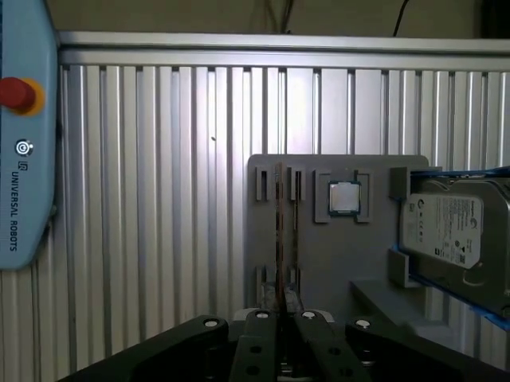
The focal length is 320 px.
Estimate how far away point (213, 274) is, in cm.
35.9
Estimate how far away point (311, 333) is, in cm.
10.0
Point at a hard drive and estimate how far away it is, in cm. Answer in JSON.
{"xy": [446, 227], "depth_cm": 27.2}
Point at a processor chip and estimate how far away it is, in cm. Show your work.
Location: (343, 196)
Endpoints: (344, 182), (344, 214)
Apparent span = 214 - 182 = 32 px
Physical span ~ 3.5 cm
Depth = focal length * physical span / apparent span = 320 * 3.5 / 32 = 35.0 cm
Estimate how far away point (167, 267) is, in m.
0.357
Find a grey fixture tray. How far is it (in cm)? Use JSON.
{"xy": [319, 255], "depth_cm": 35.3}
